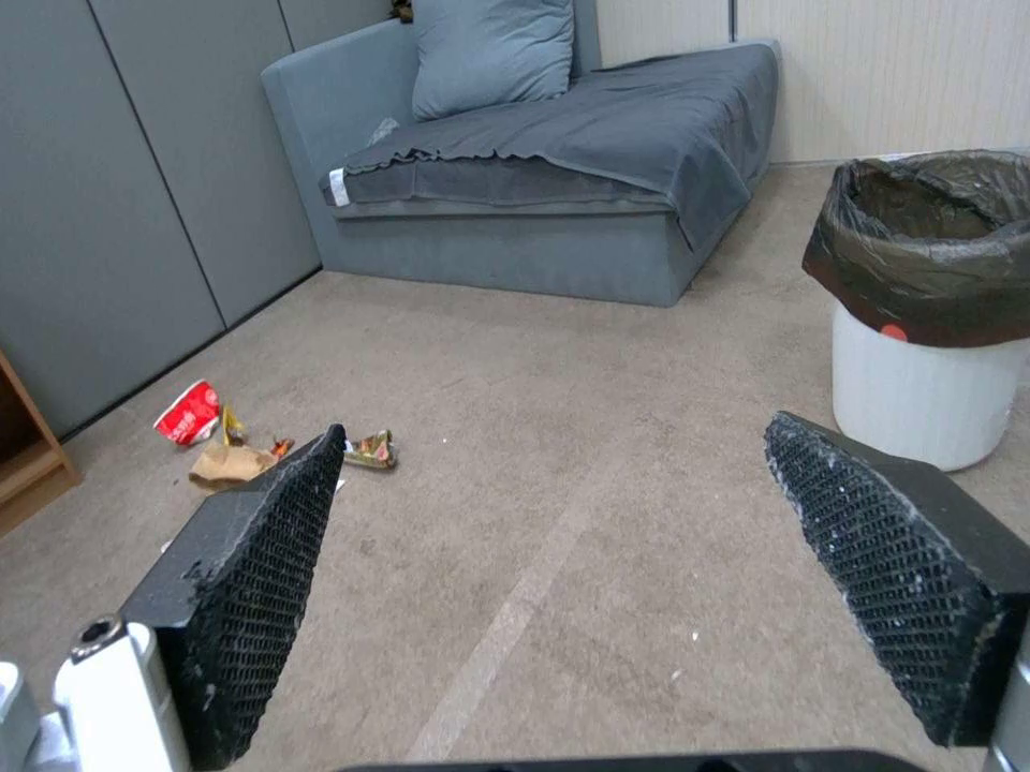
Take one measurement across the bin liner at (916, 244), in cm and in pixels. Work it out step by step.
Physical span ≈ 24.4 cm
Edge pixels: (916, 156), (916, 342)
Span in pixels = 342 - 156 = 186 px
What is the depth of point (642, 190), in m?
1.07
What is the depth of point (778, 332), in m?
1.02
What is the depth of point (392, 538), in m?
0.84
